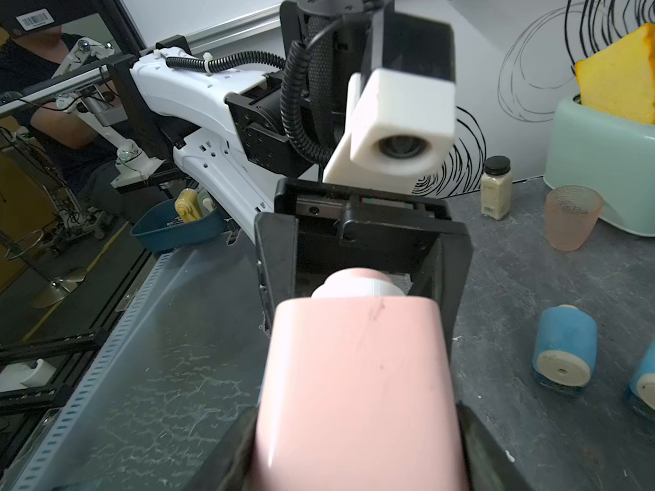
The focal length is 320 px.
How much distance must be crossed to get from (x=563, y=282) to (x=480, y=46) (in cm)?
42.0

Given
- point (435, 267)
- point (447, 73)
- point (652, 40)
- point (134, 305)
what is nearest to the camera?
point (447, 73)

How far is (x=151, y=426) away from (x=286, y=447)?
0.546m

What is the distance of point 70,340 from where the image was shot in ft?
2.246

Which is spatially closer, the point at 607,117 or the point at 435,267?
the point at 435,267

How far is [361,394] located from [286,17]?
21.0 centimetres

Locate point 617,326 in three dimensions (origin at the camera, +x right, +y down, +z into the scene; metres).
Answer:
(0.382, 0.100, 0.382)

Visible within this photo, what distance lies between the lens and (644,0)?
0.490 m

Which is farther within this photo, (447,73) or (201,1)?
(201,1)

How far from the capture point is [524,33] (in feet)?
1.778

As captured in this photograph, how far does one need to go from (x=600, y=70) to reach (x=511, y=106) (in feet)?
0.573

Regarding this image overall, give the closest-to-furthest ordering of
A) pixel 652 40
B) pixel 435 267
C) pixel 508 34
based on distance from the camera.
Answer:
pixel 435 267, pixel 652 40, pixel 508 34

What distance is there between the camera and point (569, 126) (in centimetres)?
48.8

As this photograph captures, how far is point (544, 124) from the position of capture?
0.631 metres

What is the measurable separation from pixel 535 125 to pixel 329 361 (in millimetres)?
756

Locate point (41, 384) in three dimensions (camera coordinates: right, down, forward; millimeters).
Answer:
(-535, 246, 652)

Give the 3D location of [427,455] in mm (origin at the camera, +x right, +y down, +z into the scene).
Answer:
(23, 45, 71)

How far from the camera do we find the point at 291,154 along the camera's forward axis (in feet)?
0.814

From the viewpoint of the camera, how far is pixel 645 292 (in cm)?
39.9

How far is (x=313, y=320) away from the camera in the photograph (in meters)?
0.090

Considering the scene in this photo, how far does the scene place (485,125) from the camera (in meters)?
0.645

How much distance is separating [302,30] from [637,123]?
0.492 metres

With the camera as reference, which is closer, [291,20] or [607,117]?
[291,20]
